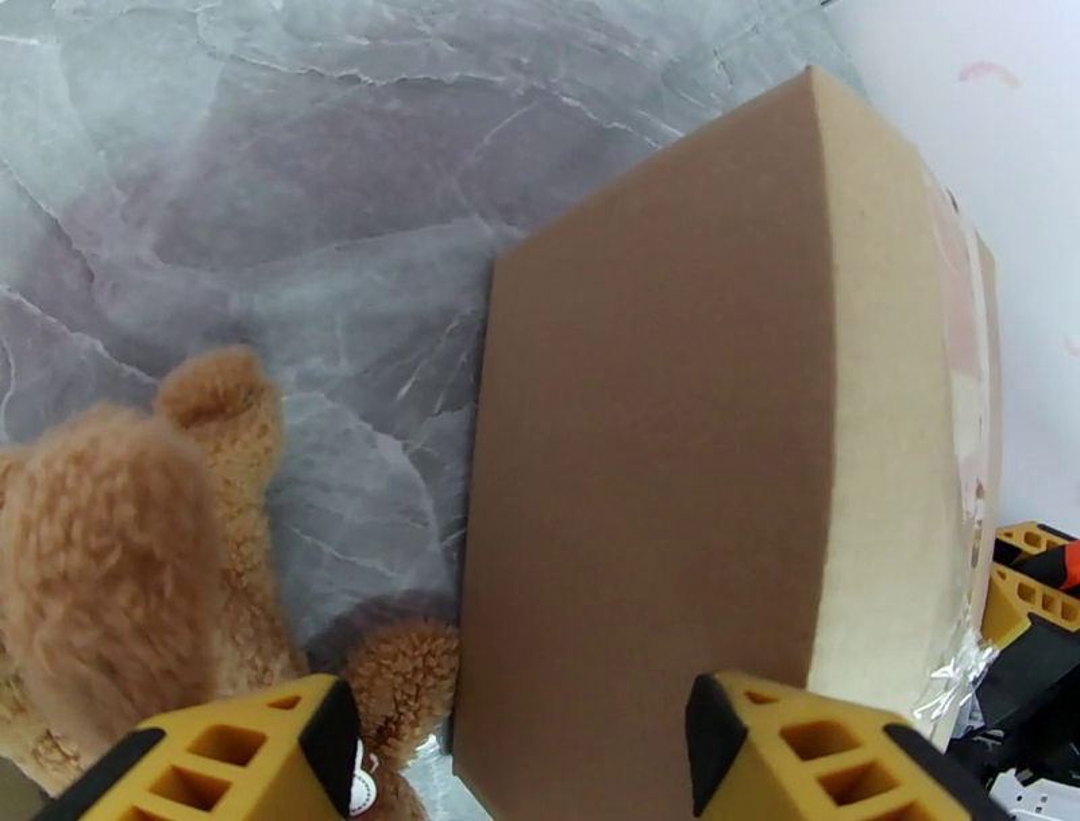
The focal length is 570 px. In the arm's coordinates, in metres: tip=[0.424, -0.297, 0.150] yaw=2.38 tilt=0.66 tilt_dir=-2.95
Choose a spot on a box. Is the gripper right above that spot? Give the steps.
Box: pixel (736, 463)
Spot straight below the gripper: (384, 556)
Gap right in the picture ≈ 0.043 m
Gap up in the picture ≈ 0.041 m
Picture right, in the arm's axes = (cos(yaw), sin(yaw)) = (cos(2.38), sin(2.38)) = (-0.724, 0.690)
Picture up, in the arm's axes = (-sin(yaw), cos(yaw)) = (-0.690, -0.724)
Move = gap right × picture right + gap up × picture up = 0.043 × (-0.724, 0.690) + 0.041 × (-0.690, -0.724) = (-0.059, 0.000) m
Target = tip + move = (0.424, -0.297) + (-0.059, 0.000) = (0.365, -0.297) m
Distance to move = √((-0.059)² + 0.000²) = 0.059 m
Lined up (within 0.02 m)? 0.059 ≥ 0.02, so no
